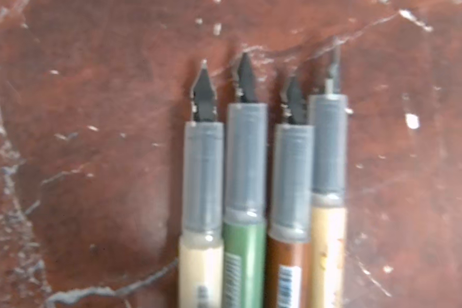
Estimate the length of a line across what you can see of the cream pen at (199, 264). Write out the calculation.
Physical span ≈ 1.2 cm
Opposite edges: (179, 264), (222, 264)
Span in the image = 222 − 179 = 43 px
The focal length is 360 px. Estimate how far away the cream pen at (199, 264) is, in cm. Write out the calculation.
Distance = focal length × physical span / span in the image = 360 × 1.2 / 43 = 10.0 cm
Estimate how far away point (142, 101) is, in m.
0.096
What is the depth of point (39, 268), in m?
0.092
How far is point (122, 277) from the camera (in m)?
0.098
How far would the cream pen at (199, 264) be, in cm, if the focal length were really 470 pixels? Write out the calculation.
Distance = focal length × physical span / span in the image = 470 × 1.2 / 43 = 13.1 cm
